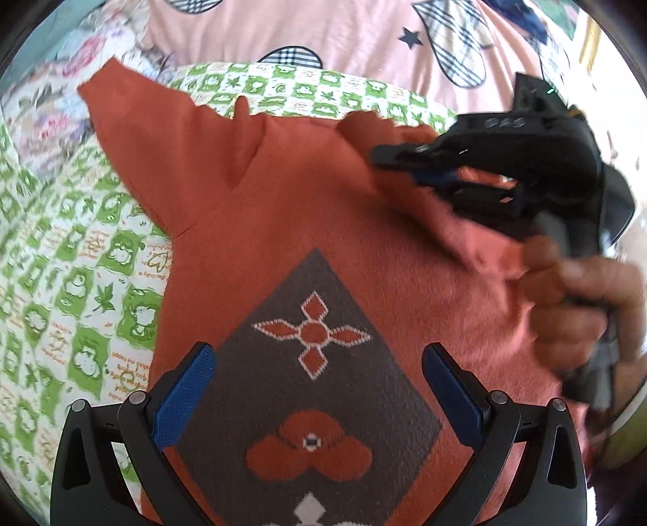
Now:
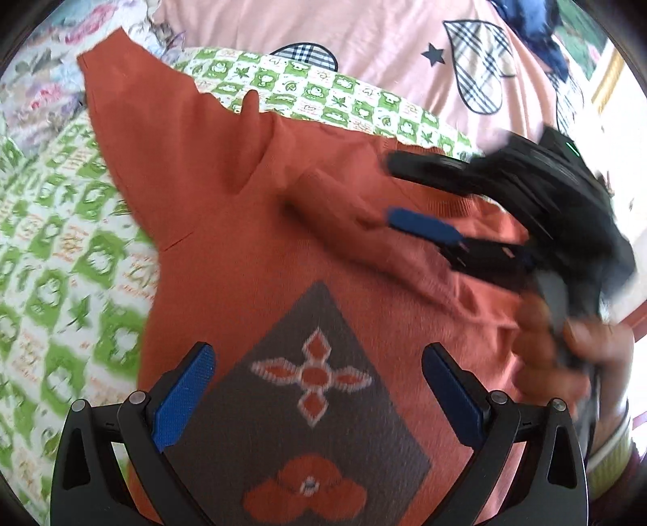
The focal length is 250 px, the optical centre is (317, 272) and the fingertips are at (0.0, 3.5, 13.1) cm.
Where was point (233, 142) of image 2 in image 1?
[230, 144]
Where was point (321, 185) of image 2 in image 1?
[314, 173]
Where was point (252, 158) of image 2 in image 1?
[247, 156]
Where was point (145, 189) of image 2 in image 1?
[156, 192]
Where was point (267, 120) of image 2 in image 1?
[259, 121]
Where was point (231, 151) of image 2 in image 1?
[229, 152]
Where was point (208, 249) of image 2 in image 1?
[213, 234]
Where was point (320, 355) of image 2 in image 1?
[318, 314]
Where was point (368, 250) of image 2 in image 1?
[360, 218]
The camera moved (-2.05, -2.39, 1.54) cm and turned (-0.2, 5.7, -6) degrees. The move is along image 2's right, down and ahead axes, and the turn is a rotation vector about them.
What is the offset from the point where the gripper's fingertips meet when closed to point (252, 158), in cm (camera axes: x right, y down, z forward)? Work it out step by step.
Same point in image 1: (247, 156)
Lens distortion: too large to triangulate
Estimated depth: about 18.6 cm
Right of the camera: about -5.4 cm
Down from the camera: about -9.3 cm
Offset = (right, down, depth) - fingertips = (-5.4, -9.3, 18.6) - (0.0, 3.5, 13.1) = (-5.4, -12.8, 5.5) cm
Would closing now pinch that exact spot? no
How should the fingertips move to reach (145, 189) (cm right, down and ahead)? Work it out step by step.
Same point in image 1: (156, 192)
Lens distortion: too large to triangulate
Estimated depth: about 15.6 cm
Right of the camera: about -13.7 cm
Down from the camera: about -6.6 cm
Offset = (right, down, depth) - fingertips = (-13.7, -6.6, 15.6) - (0.0, 3.5, 13.1) = (-13.7, -10.1, 2.5) cm
Would closing now pinch that exact spot? no
